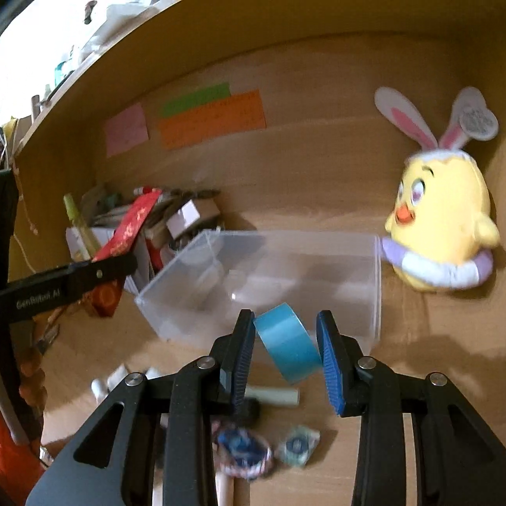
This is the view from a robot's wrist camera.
Reading this photo right to left, which comes first, the yellow chick plush or the blue tape roll?
A: the yellow chick plush
B: the blue tape roll
A: the yellow chick plush
Printed on a clear overhead transparency and flipped over, which side of the yellow chick plush would the blue tape roll show up on, right or left?
A: right
B: left
A: right
With view-space z negative in front of the camera, would the blue tape roll or the yellow chick plush have a z of greater magnitude? Select the yellow chick plush or the blue tape roll.
A: the blue tape roll
B: the yellow chick plush
B: the yellow chick plush
